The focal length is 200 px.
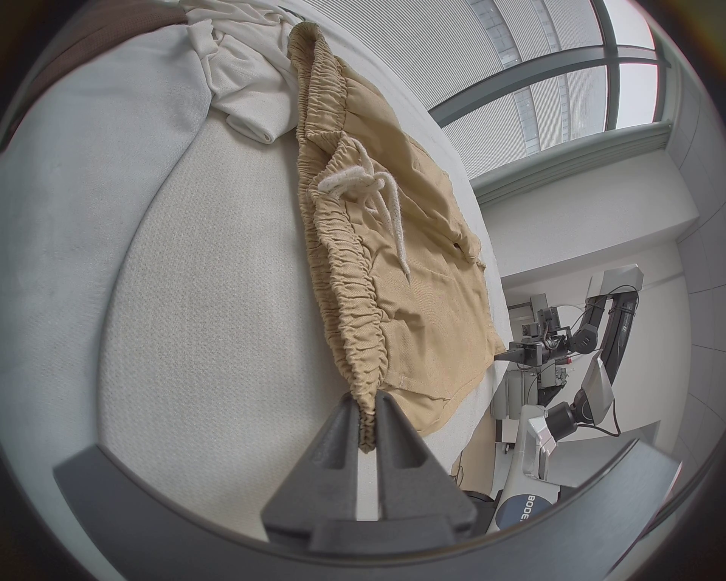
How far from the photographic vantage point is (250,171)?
96 millimetres

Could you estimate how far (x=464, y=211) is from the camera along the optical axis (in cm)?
52.2

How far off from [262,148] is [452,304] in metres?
0.258

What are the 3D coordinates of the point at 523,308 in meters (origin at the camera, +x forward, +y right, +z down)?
(1.846, 1.845, 0.202)

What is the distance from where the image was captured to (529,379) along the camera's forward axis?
63.03 inches

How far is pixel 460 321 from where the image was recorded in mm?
253

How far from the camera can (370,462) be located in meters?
0.108

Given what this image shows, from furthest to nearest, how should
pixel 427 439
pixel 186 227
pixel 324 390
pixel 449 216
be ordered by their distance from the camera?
pixel 449 216 > pixel 427 439 > pixel 324 390 > pixel 186 227

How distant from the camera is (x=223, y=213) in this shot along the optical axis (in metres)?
0.082

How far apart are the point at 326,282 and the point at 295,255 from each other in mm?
26

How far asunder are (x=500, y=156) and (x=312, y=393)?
2.014 metres

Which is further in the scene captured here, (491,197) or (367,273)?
(491,197)

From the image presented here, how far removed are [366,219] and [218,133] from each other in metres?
0.113

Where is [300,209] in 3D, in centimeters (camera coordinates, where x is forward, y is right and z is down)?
(11.8, -4.0, -5.2)

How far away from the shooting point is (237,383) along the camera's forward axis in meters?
0.071

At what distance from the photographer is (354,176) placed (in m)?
0.104

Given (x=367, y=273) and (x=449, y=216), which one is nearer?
(x=367, y=273)

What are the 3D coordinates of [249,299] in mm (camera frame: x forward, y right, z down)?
(84, -53, 4)

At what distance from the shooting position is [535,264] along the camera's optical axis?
143.5 centimetres

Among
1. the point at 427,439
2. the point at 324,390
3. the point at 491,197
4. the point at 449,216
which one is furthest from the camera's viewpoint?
the point at 491,197

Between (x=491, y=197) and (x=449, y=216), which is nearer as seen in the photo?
(x=449, y=216)

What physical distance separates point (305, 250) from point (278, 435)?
10.2 centimetres

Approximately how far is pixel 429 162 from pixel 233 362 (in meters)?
0.459
